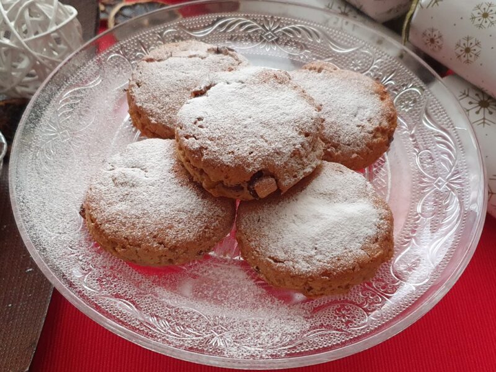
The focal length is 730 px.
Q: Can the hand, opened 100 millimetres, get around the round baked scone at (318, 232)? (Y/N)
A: Y
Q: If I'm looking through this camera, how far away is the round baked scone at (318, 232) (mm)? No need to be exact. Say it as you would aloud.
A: three hundred twenty-nine millimetres
